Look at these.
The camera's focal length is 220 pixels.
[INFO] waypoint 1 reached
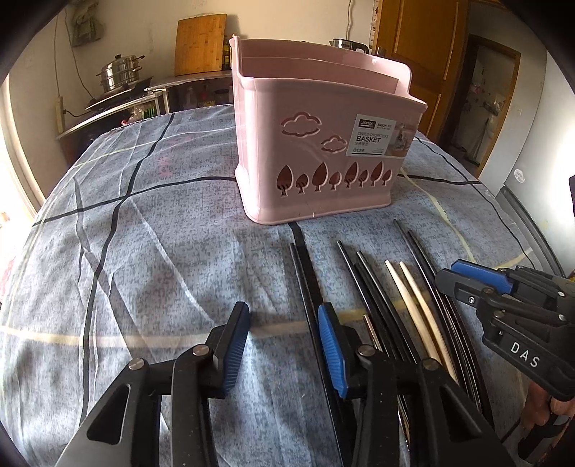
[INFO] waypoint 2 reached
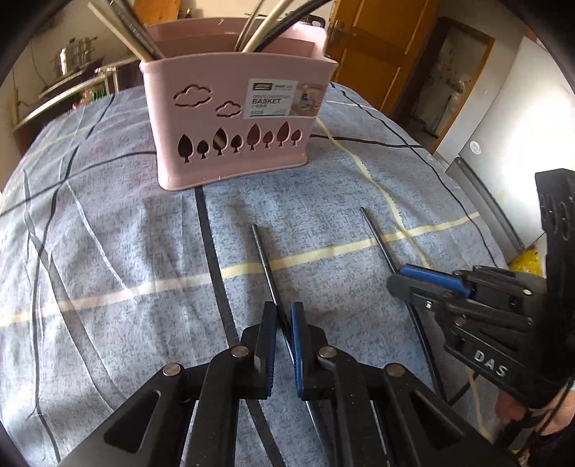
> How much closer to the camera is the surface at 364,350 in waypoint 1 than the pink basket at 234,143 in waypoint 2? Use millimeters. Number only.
86
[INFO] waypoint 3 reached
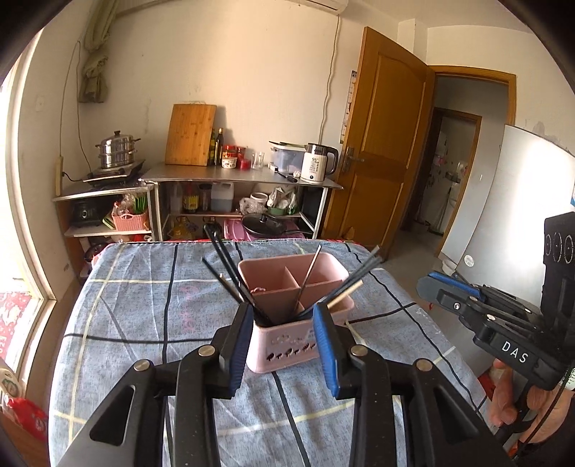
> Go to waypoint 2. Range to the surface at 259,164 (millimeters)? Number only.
188
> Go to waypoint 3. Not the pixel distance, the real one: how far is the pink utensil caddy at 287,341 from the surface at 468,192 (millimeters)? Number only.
2941
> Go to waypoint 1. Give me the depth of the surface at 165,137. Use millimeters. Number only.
283
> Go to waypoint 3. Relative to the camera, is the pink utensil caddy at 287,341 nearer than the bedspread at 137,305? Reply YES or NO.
YES
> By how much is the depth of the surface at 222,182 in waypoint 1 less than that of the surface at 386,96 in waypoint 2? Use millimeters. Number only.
1072
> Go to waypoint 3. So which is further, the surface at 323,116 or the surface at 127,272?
surface at 323,116
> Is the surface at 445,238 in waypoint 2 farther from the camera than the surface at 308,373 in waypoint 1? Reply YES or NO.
YES
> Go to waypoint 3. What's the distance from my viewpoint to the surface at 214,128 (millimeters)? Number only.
1325
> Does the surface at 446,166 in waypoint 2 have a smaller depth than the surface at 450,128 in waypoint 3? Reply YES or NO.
YES
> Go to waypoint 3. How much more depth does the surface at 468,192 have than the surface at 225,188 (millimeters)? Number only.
506
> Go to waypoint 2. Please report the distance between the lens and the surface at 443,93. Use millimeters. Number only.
2101
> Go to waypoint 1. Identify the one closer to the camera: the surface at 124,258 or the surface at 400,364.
surface at 400,364
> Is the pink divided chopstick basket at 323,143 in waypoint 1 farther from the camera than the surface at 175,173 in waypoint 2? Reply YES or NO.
NO
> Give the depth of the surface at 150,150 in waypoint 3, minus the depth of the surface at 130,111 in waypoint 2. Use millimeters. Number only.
1016
